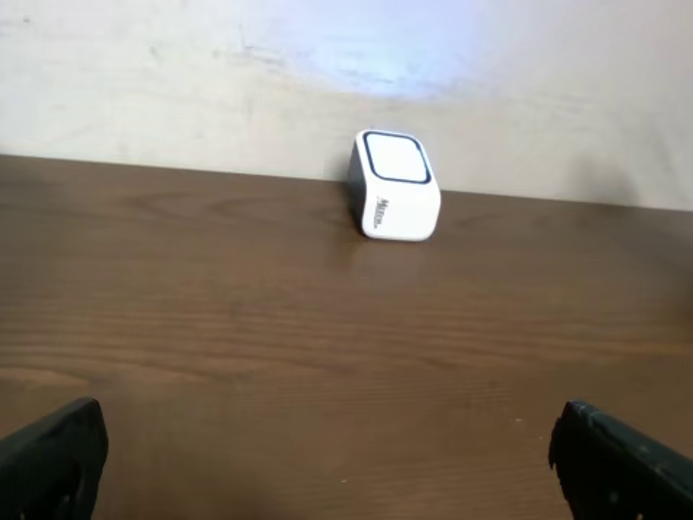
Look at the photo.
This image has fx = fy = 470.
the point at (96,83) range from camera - 49.8 centimetres
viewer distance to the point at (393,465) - 28.8 centimetres
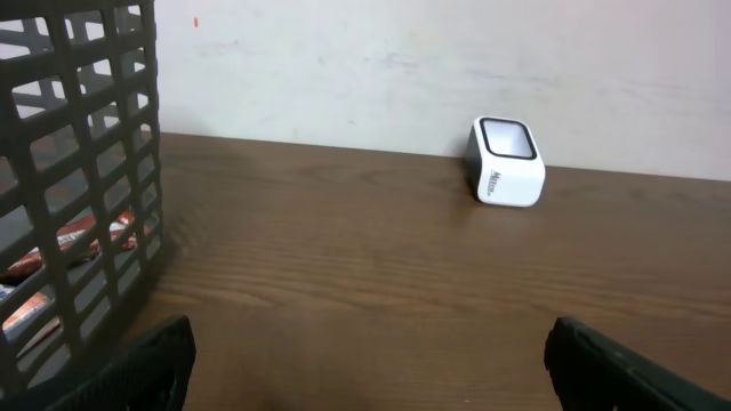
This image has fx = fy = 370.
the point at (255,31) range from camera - 52.5 centimetres
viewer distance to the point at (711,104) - 61.0 centimetres
